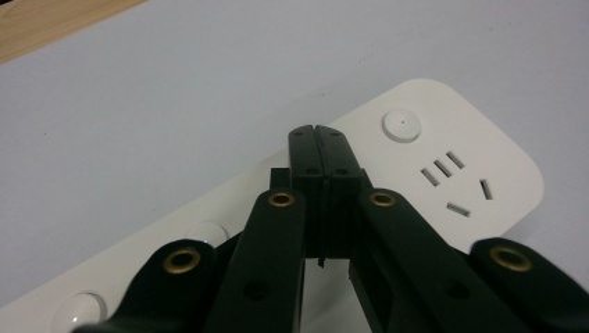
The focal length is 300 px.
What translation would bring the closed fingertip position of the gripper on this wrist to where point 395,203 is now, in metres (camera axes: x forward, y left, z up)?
(-0.033, -0.020, -0.014)

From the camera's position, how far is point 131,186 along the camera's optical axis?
0.14 m

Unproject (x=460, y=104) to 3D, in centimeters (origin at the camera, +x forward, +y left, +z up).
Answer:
(12.6, -6.9, 2.6)

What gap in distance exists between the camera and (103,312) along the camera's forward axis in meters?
0.09

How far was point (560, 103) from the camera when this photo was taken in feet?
0.54

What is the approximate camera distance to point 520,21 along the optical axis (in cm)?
19.4

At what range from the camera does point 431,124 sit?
122 millimetres

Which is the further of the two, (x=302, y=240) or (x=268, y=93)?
(x=268, y=93)

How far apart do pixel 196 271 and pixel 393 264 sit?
38mm

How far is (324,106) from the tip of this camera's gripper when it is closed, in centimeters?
6.4

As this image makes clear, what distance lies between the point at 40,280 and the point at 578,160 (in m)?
0.25

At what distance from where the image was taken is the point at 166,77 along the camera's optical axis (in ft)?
0.58

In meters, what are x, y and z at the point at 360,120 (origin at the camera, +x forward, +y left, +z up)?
(0.123, -0.027, 0.019)

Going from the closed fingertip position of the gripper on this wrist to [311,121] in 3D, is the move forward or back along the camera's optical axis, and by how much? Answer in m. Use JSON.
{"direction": "forward", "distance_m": 0.051}

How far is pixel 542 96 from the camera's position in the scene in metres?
0.17

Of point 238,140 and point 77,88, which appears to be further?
point 77,88

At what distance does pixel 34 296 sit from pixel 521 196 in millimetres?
165

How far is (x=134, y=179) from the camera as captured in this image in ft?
0.48

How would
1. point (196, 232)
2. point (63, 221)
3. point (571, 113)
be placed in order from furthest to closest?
point (571, 113)
point (63, 221)
point (196, 232)

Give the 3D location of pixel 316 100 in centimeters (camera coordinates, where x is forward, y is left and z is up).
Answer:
(16.6, -1.2, 3.6)

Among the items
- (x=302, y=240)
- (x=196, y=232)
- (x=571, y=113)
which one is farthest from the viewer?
(x=571, y=113)

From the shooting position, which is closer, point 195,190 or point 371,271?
point 371,271

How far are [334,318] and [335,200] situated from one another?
36mm

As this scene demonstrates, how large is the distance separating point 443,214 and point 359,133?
4.3 cm

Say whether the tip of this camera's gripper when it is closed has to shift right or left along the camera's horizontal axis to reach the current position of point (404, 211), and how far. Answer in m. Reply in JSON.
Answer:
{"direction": "right", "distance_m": 0.021}

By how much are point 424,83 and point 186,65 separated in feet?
0.44

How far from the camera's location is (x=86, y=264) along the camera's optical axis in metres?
0.10
